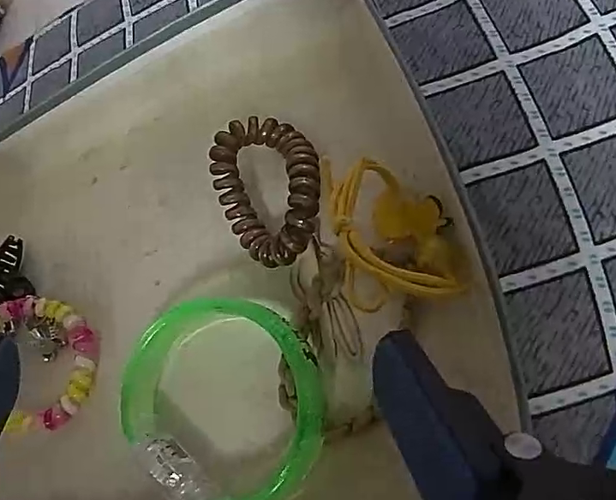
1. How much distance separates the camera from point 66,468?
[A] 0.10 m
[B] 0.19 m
[B] 0.19 m
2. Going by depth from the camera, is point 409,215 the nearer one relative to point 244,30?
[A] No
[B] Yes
[B] Yes
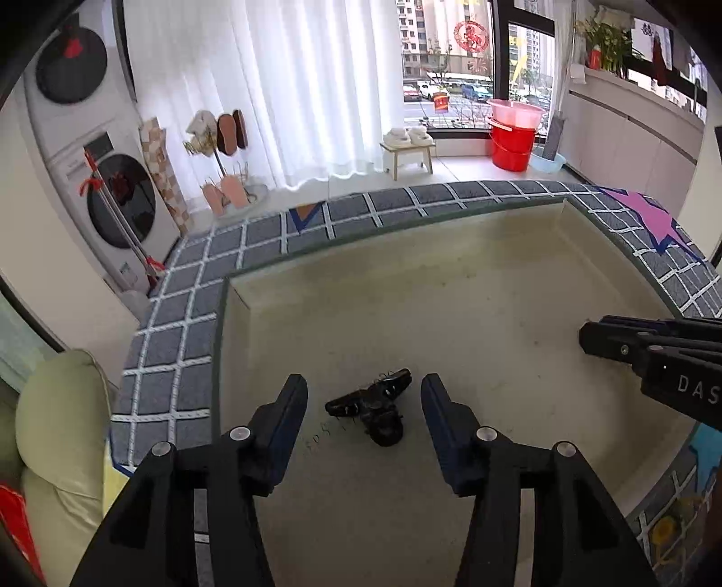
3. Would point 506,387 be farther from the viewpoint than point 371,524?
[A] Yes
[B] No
[A] Yes
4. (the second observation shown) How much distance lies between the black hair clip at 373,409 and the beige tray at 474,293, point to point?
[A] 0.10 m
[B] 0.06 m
[A] 0.10 m
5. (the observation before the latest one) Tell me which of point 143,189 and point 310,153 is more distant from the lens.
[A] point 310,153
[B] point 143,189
[B] point 143,189
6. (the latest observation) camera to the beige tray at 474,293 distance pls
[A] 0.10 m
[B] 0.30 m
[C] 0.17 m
[C] 0.17 m
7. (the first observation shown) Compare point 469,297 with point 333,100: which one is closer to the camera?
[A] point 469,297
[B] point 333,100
[A] point 469,297
